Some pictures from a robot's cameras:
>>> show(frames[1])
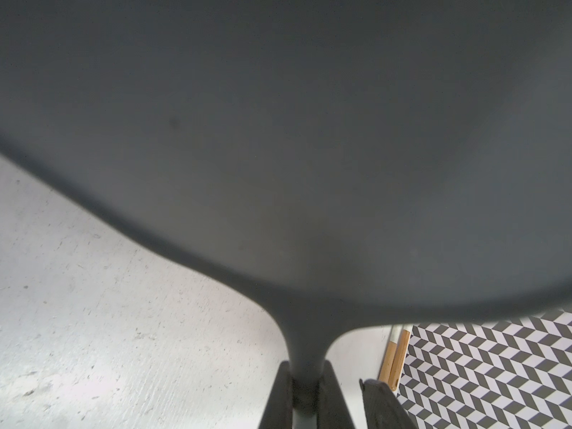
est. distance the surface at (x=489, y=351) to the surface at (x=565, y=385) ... 4.7 inches
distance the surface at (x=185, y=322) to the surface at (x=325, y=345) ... 6.5 inches
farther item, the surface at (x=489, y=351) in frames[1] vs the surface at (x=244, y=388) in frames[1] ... The surface at (x=489, y=351) in frames[1]
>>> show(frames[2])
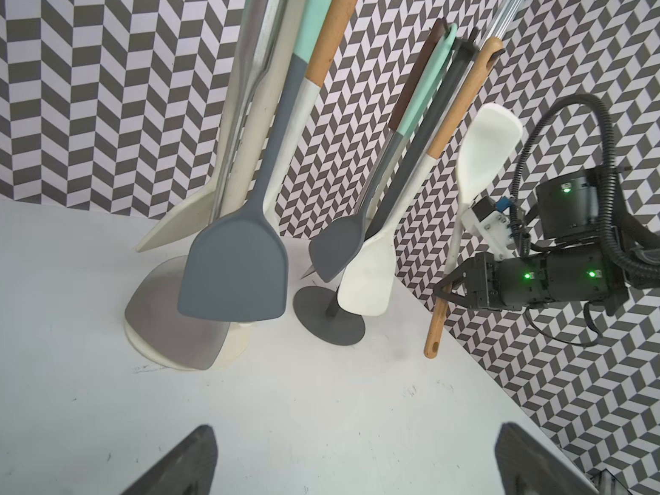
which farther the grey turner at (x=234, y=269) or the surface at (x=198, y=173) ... The surface at (x=198, y=173)
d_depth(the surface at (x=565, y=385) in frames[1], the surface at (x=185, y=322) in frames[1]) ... 8.5 inches
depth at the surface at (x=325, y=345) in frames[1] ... 3.2 inches
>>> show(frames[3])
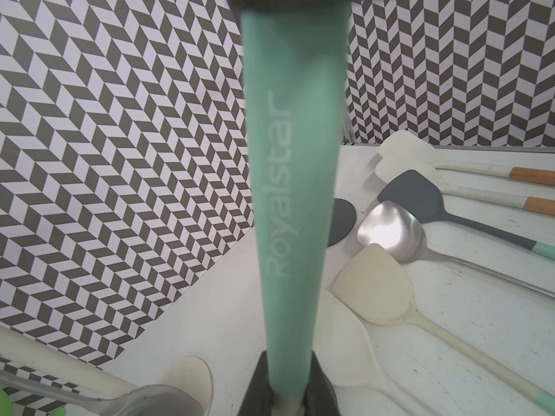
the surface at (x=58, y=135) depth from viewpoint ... 14.3 inches
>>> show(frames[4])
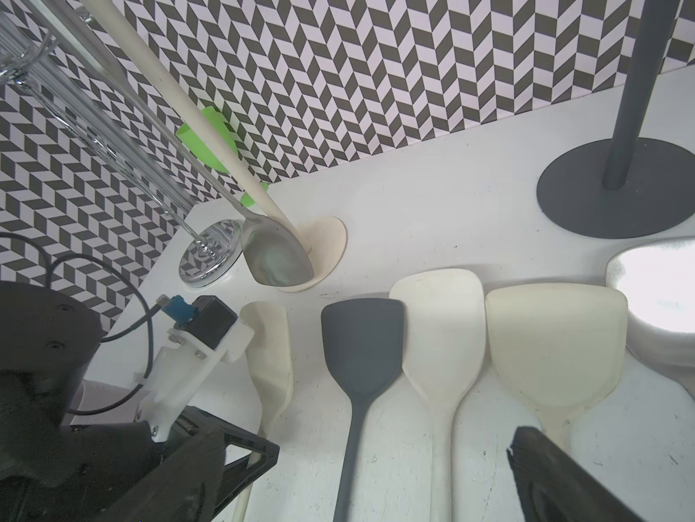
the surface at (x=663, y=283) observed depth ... 8.8 inches
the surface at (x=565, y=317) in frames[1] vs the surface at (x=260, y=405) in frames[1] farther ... The surface at (x=565, y=317) in frames[1]
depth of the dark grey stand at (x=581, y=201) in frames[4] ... 12.0 inches
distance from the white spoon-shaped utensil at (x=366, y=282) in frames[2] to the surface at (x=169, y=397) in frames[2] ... 11.0 inches
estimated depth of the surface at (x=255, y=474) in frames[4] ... 9.4 inches
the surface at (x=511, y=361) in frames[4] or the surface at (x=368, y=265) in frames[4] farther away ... The surface at (x=368, y=265) in frames[4]
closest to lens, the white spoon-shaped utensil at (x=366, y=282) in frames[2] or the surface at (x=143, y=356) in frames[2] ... The surface at (x=143, y=356) in frames[2]
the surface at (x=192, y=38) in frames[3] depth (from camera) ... 17.6 inches
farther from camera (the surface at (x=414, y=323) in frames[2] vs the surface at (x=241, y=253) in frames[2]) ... The surface at (x=414, y=323) in frames[2]
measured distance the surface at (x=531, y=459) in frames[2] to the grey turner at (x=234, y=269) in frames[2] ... 9.4 inches
